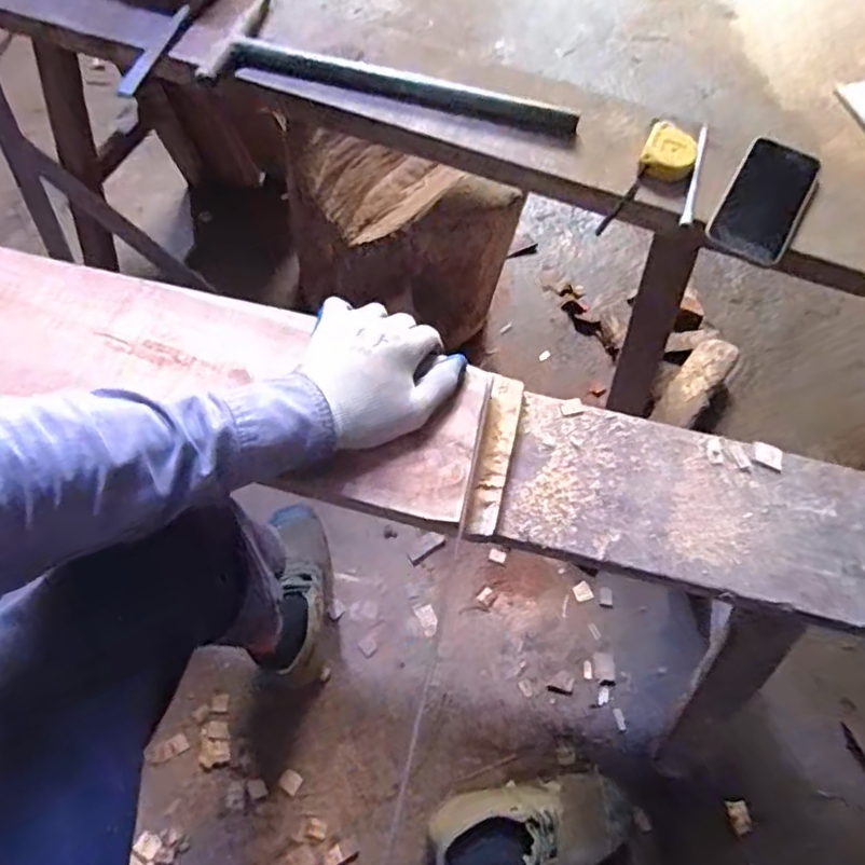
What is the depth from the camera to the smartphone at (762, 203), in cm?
63.1
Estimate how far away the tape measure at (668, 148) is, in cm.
64.9
